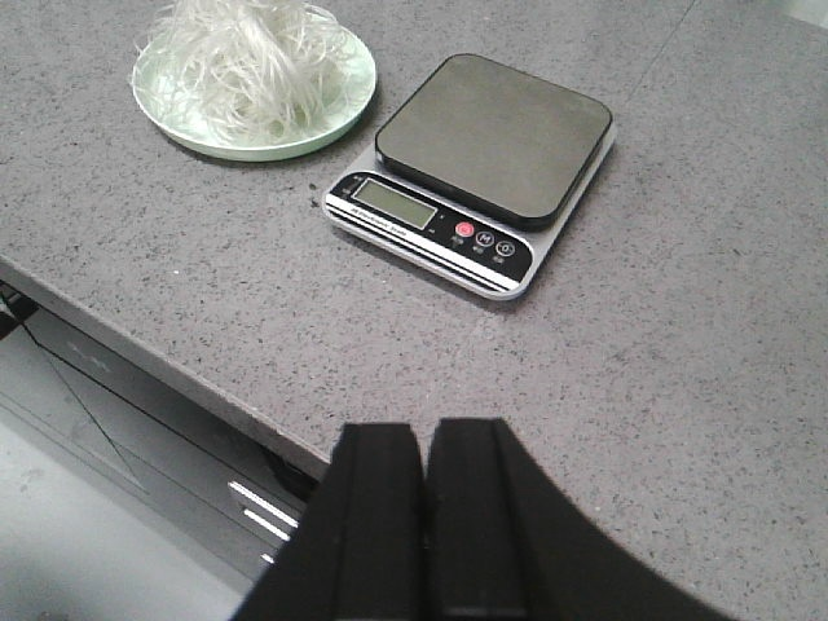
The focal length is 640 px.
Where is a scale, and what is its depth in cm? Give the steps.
Location: (467, 186)
Edge pixels: (390, 118), (566, 220)
Size in pixels = √((566 − 390)² + (220 − 118)²) = 203 px
Physical size ≈ 14.1 cm
Distance from the camera = focal length × physical size ÷ size in pixels = 640 × 14.1 ÷ 203 = 44.5 cm
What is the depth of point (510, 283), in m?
0.388
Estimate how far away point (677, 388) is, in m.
0.378
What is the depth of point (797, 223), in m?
0.471
